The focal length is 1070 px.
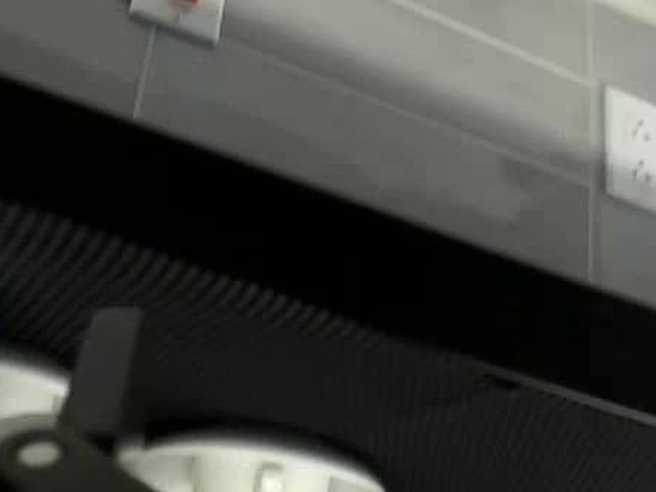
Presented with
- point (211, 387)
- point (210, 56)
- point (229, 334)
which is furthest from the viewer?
point (210, 56)

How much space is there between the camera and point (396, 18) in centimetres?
93.4

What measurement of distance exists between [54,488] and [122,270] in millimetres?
231

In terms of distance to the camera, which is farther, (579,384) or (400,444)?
(400,444)

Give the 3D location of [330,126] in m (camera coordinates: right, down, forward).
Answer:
(0.000, -0.094, 0.848)

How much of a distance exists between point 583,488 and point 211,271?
24.8cm

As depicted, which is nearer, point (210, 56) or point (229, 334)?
point (229, 334)

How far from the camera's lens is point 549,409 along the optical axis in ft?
1.346

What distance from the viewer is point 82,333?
383 millimetres

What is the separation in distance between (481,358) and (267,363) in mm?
76

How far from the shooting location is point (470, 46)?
3.172 ft

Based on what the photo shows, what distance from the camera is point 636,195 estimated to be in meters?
1.001

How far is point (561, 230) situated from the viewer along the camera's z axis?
3.071 feet

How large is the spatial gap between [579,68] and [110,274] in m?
0.776

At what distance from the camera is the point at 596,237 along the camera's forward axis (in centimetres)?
95.4

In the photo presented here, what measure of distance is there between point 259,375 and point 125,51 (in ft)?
1.390

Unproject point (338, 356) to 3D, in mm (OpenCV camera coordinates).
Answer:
(3, 39, 381)

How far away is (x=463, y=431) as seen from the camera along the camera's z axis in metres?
0.441

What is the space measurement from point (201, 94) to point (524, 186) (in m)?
0.303

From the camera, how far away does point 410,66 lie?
91.9 centimetres

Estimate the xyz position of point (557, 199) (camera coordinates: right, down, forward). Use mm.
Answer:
(195, -40, 950)

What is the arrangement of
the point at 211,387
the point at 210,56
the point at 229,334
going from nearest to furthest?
the point at 229,334 → the point at 211,387 → the point at 210,56
